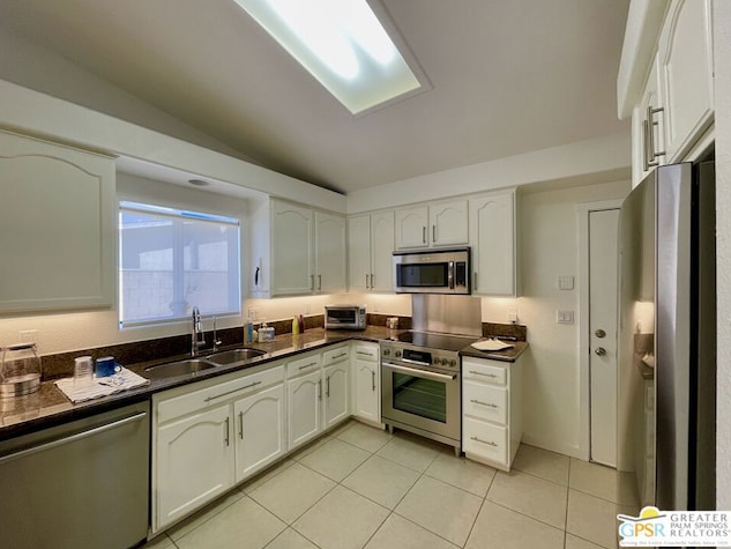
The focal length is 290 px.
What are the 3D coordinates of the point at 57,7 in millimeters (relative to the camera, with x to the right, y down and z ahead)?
(-1691, -1463, 1603)

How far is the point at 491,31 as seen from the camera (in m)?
1.55

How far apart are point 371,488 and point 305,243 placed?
2.16 meters

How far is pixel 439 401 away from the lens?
8.18 feet

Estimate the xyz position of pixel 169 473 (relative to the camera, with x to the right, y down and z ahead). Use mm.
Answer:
(-1137, 1153, 1681)

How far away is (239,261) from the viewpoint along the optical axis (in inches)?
110

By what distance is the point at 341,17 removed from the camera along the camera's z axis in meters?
1.67

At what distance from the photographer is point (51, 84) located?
6.02 ft

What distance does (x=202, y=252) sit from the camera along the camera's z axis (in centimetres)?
256

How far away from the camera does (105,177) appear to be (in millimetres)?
1747

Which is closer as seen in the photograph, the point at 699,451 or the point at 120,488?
the point at 699,451

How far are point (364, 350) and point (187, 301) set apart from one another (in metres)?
1.64

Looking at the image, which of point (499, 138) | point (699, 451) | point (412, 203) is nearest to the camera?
point (699, 451)

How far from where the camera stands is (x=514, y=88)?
6.08ft

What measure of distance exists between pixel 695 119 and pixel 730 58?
0.27m

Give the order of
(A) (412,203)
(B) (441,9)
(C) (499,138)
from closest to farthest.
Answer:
(B) (441,9) < (C) (499,138) < (A) (412,203)

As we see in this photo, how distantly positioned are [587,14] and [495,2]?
0.44 meters

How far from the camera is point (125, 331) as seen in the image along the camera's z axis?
2075 millimetres

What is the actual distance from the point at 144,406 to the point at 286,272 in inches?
58.8

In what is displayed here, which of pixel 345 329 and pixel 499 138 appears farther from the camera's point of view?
pixel 345 329

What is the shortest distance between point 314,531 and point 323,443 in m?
0.91

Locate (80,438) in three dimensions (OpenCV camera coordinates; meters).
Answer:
(-1.34, 0.77, 1.37)

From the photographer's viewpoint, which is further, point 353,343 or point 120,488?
point 353,343
